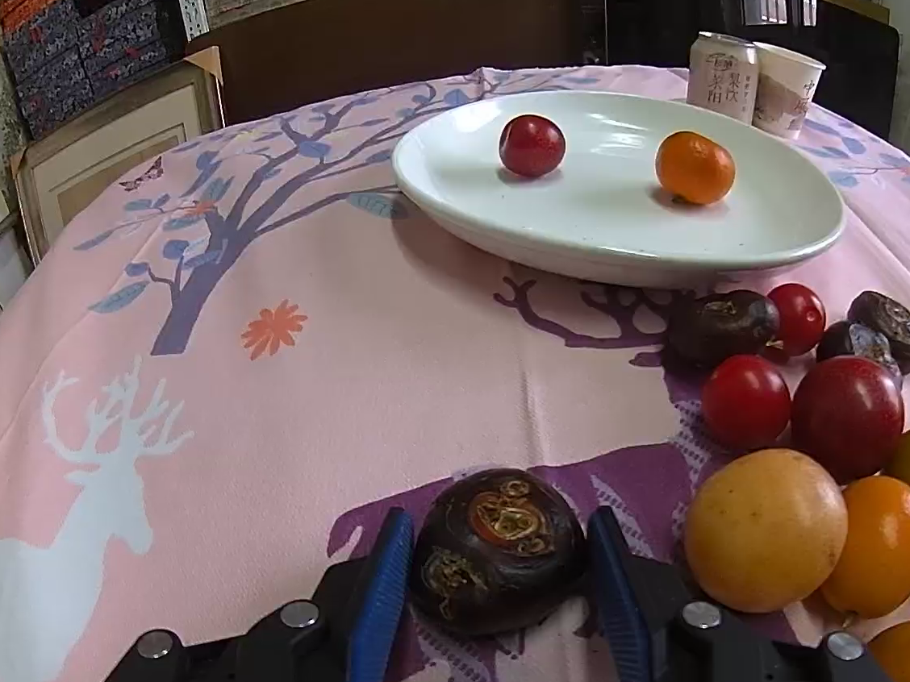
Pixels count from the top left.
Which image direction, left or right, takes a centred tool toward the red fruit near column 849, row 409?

right

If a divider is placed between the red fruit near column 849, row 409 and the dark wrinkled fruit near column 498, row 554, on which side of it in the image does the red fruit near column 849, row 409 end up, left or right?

right

